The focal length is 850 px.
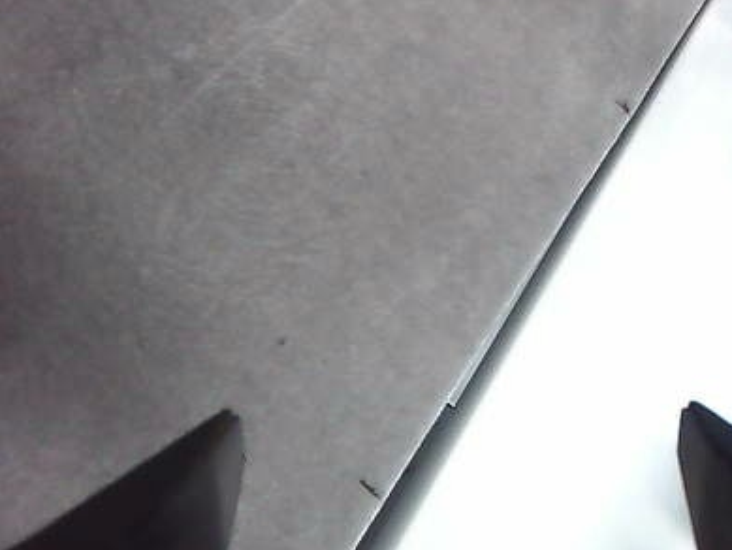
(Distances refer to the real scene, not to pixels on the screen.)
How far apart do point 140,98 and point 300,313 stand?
0.307ft

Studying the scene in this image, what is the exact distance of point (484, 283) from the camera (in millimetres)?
343

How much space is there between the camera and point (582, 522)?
0.33 meters

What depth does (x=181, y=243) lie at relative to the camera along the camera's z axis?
0.988 feet

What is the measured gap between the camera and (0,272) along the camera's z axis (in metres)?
0.28

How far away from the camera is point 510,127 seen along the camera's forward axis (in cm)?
36.8

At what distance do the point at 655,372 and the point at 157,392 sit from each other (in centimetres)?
20.8

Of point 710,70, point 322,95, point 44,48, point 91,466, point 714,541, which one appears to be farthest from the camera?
point 710,70

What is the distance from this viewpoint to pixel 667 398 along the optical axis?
1.195 feet

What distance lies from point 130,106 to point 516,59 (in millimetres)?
171

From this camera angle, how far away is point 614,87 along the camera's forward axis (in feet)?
1.30

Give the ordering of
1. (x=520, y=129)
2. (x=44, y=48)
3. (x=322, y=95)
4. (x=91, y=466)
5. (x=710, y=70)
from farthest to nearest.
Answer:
1. (x=710, y=70)
2. (x=520, y=129)
3. (x=322, y=95)
4. (x=44, y=48)
5. (x=91, y=466)

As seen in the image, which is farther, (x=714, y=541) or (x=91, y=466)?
(x=91, y=466)

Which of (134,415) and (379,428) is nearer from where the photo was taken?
(134,415)

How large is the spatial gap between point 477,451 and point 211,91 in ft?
0.55

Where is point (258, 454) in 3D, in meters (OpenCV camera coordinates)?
(-0.035, 0.059, 0.294)

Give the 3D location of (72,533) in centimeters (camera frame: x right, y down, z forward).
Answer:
(-2.9, 2.6, 9.2)

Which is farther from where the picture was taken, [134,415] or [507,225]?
[507,225]

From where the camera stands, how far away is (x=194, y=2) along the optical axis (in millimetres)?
325

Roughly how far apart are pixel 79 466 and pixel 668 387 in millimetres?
236

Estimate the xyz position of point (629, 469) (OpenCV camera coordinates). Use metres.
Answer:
(0.108, 0.080, 0.348)

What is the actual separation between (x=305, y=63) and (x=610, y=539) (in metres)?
0.22

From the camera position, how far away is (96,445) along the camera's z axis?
0.907 ft
